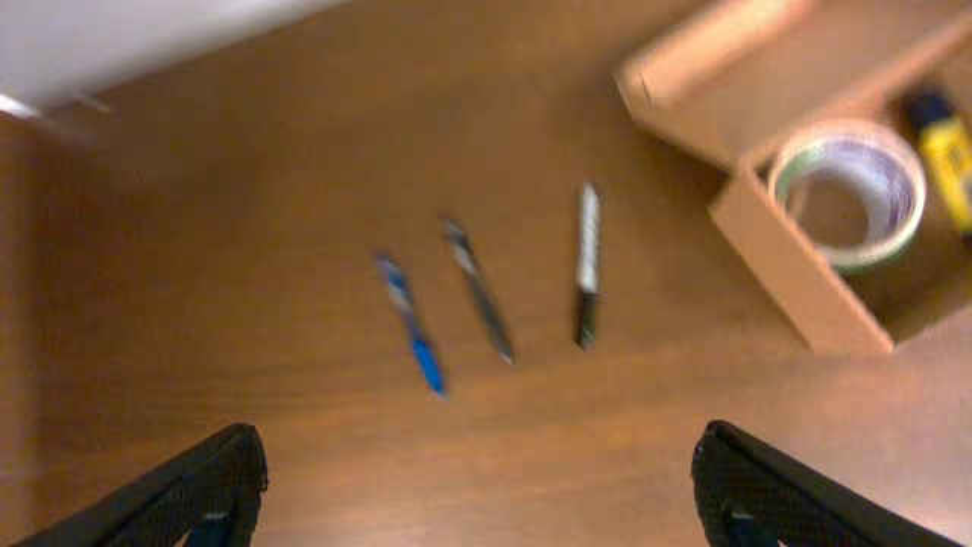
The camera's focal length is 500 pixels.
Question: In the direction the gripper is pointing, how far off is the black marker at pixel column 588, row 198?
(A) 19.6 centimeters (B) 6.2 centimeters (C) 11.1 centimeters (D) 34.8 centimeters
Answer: (D) 34.8 centimeters

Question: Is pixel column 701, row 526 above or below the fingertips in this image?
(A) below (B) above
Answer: (A) below

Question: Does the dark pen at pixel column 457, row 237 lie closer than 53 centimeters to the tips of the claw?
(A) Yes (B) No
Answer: (A) Yes

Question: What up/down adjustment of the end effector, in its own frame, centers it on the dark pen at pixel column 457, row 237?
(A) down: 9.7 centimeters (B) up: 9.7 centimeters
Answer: (A) down: 9.7 centimeters

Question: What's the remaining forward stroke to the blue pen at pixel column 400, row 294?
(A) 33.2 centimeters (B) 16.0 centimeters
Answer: (A) 33.2 centimeters

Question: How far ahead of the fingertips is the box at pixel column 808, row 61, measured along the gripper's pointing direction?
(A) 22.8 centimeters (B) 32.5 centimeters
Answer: (B) 32.5 centimeters

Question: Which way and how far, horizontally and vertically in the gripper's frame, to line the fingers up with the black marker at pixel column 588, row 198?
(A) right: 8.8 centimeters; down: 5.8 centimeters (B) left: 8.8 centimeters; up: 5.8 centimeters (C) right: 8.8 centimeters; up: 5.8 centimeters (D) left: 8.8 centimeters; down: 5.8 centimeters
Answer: (A) right: 8.8 centimeters; down: 5.8 centimeters

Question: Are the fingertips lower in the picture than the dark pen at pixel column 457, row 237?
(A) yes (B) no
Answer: (A) yes

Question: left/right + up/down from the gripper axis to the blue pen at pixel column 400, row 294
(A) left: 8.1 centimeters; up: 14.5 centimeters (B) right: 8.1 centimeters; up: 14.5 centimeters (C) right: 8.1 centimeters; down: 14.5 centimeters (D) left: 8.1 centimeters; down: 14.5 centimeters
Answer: (D) left: 8.1 centimeters; down: 14.5 centimeters

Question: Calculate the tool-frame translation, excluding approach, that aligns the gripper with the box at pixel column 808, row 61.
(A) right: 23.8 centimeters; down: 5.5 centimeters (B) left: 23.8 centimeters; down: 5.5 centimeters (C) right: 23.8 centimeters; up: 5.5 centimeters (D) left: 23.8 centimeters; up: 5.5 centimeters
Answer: (C) right: 23.8 centimeters; up: 5.5 centimeters

